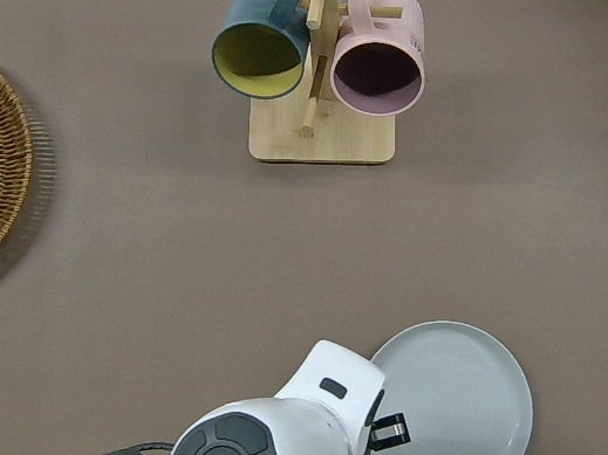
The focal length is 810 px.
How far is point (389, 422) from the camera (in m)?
0.733
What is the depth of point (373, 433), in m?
0.708
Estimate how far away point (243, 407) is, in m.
0.507
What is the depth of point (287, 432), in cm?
50.1
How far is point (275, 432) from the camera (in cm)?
49.4
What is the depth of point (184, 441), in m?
0.490
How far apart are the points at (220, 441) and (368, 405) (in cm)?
15.7
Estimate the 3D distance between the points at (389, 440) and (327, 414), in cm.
15.2
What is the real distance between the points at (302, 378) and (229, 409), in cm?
13.0
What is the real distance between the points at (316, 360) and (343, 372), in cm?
2.4
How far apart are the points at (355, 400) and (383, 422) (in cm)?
12.9
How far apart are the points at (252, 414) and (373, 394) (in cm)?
14.1
